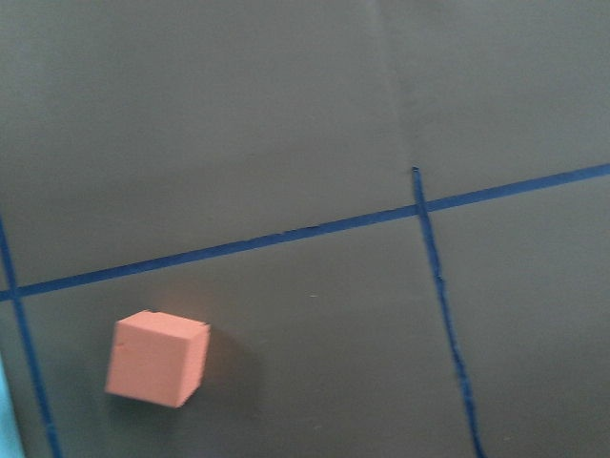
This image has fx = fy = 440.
viewer distance to the surface at column 227, row 247	414 mm
depth at the surface at column 271, row 179	411 mm
the surface at column 400, row 373 distance from viewpoint	408 mm
depth of the surface at column 446, row 260	404 mm
